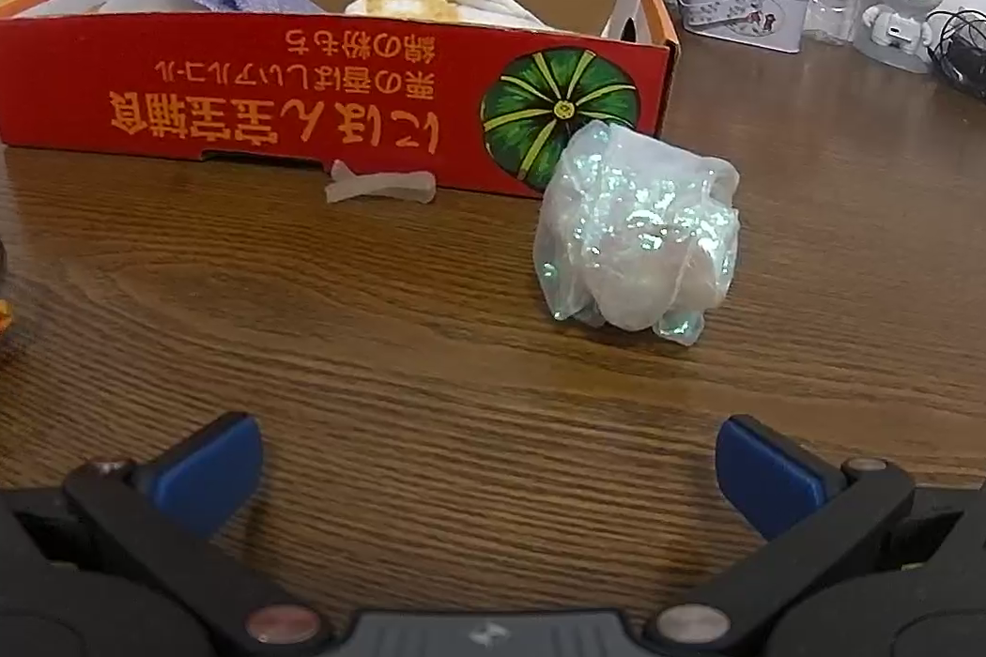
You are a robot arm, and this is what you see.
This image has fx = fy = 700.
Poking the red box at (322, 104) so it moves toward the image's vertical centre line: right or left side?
Left
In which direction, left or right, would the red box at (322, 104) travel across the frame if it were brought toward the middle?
Right
